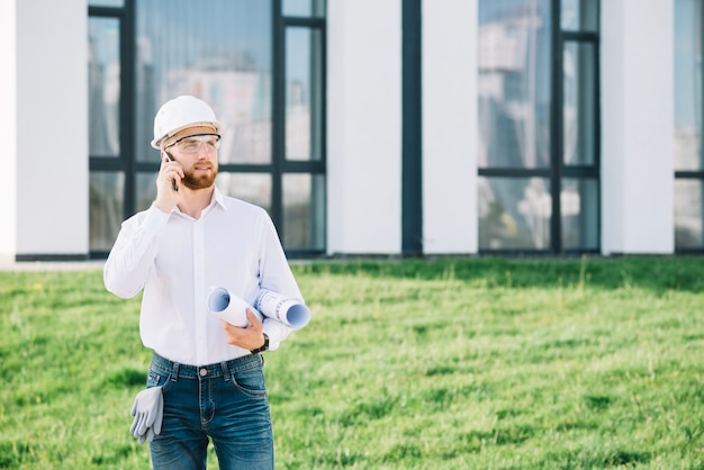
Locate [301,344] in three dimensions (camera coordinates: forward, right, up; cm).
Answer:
(1218, -38, -83)

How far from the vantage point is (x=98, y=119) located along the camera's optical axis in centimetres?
1884

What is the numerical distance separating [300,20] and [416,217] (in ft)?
9.20

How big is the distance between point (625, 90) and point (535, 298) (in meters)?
6.90

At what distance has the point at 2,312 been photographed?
508 inches

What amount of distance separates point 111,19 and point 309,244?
3606 millimetres

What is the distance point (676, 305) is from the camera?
1403cm

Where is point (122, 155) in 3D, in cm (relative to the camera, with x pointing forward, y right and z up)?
(1879, -270, 93)

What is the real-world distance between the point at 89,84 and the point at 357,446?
10.3 m

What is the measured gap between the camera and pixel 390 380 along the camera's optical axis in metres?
10.9

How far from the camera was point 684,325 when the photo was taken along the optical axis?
1296 cm

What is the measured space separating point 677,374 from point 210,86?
9.74 m

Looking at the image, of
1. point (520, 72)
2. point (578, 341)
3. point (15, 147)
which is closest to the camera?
point (578, 341)

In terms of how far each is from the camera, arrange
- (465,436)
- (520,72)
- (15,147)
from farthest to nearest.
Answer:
(520,72) > (15,147) > (465,436)

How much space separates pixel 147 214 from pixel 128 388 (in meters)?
5.98

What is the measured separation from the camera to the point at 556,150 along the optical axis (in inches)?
820

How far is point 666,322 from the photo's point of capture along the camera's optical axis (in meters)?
13.1

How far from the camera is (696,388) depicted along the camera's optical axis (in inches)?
417

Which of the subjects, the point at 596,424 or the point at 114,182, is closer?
the point at 596,424

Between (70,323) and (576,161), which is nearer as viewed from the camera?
(70,323)

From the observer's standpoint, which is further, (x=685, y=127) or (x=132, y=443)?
(x=685, y=127)

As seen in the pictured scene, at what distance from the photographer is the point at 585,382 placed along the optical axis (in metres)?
10.9

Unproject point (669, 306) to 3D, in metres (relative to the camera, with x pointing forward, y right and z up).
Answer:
(13.95, 2.77, -0.62)
